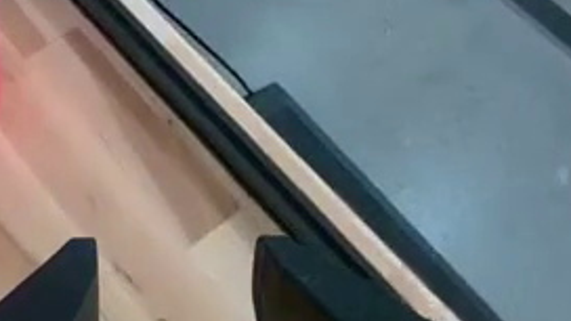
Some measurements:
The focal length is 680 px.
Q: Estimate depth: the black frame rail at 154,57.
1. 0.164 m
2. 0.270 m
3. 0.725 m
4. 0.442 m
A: 4.
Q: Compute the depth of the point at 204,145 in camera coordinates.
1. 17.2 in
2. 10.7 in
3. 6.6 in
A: 1.
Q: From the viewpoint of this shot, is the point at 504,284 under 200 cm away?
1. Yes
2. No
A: 1.
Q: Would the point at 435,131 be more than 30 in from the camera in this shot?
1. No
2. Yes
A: 2.
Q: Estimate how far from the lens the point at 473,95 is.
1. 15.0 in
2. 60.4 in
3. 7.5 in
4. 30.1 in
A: 2.
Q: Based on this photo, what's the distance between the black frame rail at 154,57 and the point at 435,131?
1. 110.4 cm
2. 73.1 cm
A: 1.
